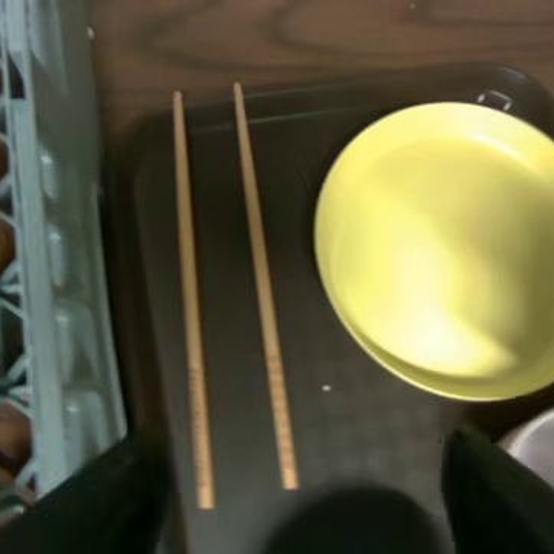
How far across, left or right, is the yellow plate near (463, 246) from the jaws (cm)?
right by 10.4
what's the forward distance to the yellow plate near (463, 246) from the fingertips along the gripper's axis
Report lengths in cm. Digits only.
21.9
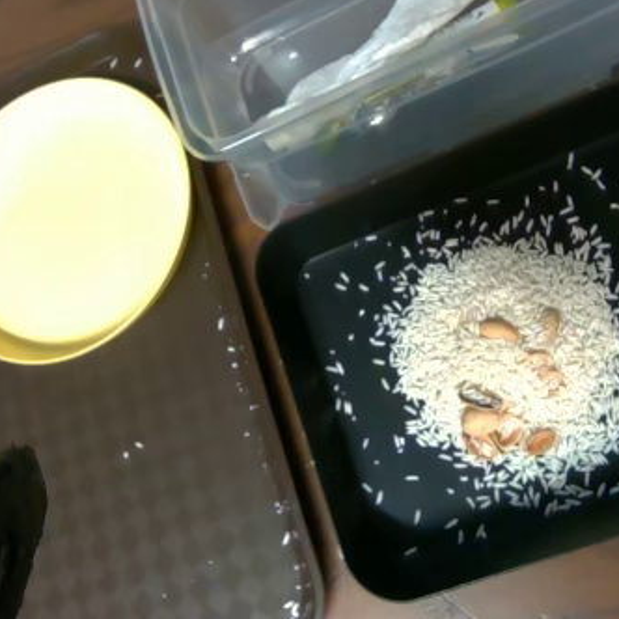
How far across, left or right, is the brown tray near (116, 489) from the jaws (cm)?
left by 12.4
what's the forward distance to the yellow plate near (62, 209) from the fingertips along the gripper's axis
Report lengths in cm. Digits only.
30.0
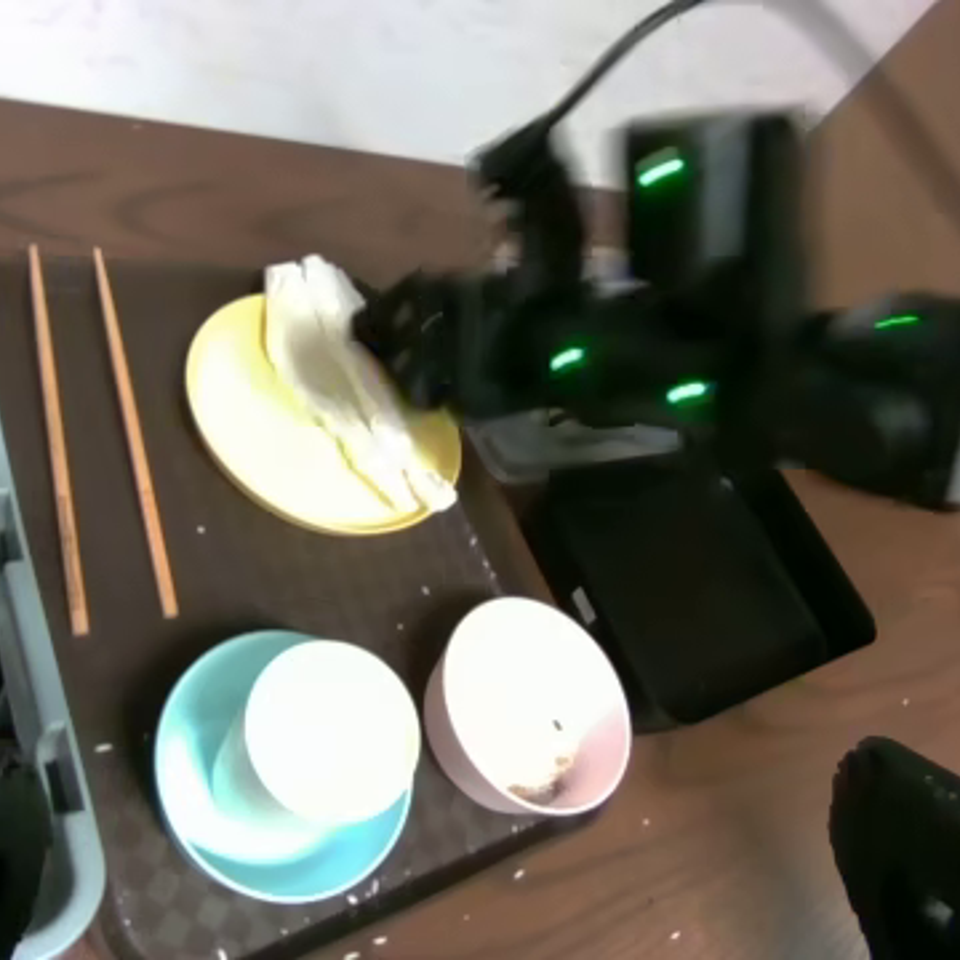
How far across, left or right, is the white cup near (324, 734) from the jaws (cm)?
left by 4.2
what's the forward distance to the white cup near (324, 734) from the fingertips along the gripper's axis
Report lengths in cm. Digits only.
20.1
